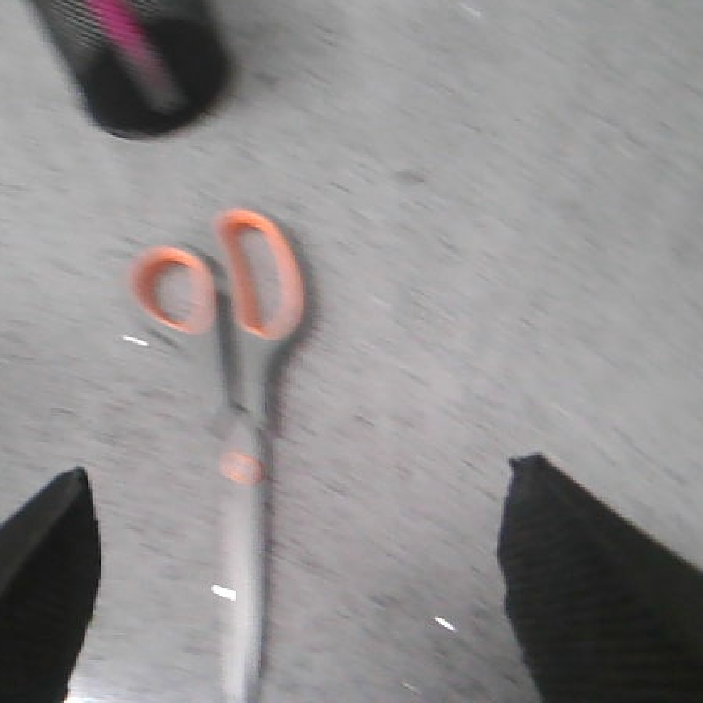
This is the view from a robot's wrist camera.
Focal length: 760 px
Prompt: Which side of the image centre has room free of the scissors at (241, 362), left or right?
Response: right

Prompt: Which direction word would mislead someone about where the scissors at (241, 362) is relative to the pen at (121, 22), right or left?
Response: left

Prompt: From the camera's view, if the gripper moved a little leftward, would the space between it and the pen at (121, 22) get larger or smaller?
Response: smaller

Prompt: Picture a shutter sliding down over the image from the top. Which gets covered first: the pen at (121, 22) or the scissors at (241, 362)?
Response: the pen

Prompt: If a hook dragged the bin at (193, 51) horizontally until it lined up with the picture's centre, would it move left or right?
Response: right

